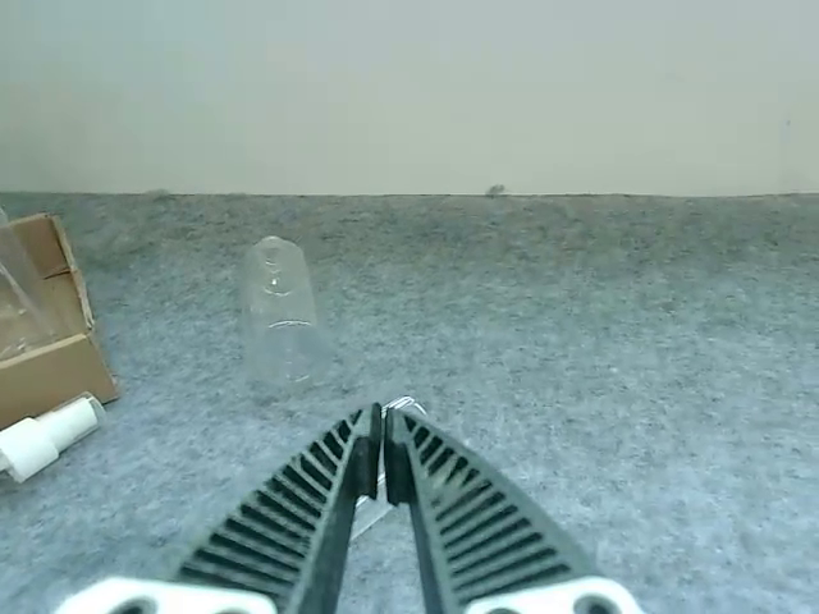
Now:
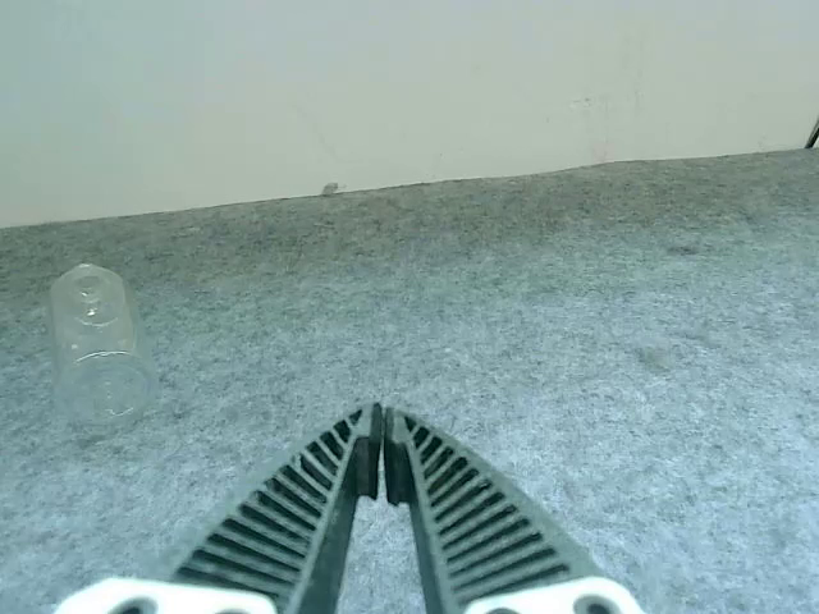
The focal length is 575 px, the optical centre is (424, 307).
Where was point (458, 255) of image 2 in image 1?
[627, 272]
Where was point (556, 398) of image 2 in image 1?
[733, 441]
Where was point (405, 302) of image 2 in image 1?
[568, 314]
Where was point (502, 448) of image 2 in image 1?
[671, 483]
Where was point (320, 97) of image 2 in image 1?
[503, 99]
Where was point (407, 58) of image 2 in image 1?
[599, 65]
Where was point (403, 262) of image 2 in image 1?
[568, 273]
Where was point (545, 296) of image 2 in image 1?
[724, 329]
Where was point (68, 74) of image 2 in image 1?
[276, 59]
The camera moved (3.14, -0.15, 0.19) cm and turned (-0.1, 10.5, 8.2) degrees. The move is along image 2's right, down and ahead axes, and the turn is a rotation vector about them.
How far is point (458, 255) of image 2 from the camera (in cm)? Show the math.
In image 1: (627, 272)
Lens distortion: small
With the camera's turn undone = (627, 272) rotated by (0.1, -10.5, -8.2) degrees = (508, 253)
Disparity in x = 508 - 458 = 50 px
Pixels from centre = 508 - 424 = 84 px
Depth = (focal length * move right - pixels from centre * move ahead) / disparity = (575 * 3.14 - 84 * 0.19) / 50 = (1805.5 - 15.96) / 50 = 1789.54 / 50 = 35.8 cm
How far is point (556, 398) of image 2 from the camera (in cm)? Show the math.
In image 1: (733, 441)
Lens distortion: small
With the camera's turn undone = (733, 441) rotated by (0.1, -10.5, -8.2) degrees = (622, 395)
Disparity in x = 622 - 556 = 66 px
Pixels from centre = 622 - 424 = 198 px
Depth = (focal length * move right - pixels from centre * move ahead) / disparity = (575 * 3.14 - 198 * 0.19) / 66 = (1805.5 - 37.62) / 66 = 1767.88 / 66 = 26.8 cm
